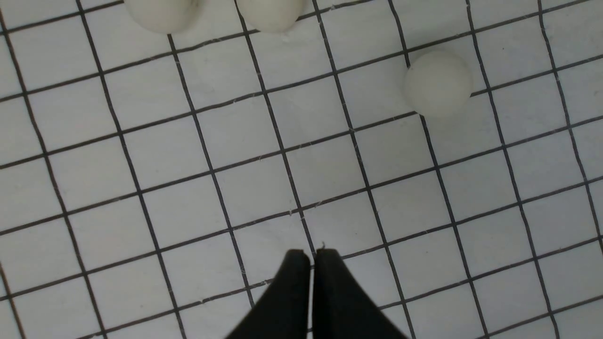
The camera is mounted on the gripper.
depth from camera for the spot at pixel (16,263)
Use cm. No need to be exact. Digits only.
27
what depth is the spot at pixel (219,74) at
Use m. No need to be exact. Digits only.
0.27
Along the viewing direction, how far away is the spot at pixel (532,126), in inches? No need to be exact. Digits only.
11
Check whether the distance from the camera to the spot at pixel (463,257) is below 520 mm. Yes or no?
Yes
